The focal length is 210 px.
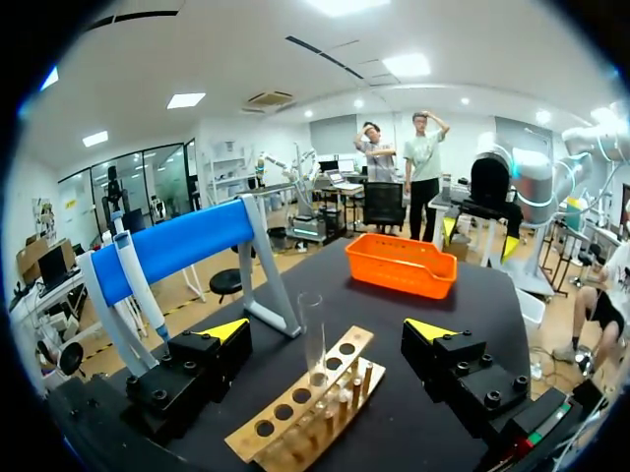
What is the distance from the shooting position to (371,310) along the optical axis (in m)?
0.446

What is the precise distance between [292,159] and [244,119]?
1939 millimetres

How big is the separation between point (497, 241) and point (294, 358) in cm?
369.1

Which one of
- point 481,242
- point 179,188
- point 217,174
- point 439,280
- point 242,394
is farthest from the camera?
point 179,188

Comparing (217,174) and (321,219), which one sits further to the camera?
(217,174)

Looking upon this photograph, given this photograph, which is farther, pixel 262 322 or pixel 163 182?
pixel 163 182

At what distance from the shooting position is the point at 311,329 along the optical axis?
0.557 ft

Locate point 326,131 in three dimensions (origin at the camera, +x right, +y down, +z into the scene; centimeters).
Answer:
(5.1, -346.0, 564.6)

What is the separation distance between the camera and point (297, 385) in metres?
0.202

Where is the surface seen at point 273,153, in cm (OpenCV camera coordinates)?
(-138.7, -247.9, 513.8)

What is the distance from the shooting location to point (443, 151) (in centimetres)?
404.1

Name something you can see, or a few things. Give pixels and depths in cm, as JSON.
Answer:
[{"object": "tube", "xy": [313, 339], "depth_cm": 17.6}]

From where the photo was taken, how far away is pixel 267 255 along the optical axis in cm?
34.6

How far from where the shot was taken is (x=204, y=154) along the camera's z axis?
12.143 ft

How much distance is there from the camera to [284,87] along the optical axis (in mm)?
2847

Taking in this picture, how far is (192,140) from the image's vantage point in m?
3.855

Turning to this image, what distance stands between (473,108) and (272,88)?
4.222 meters

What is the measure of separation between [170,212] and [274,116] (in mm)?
3746
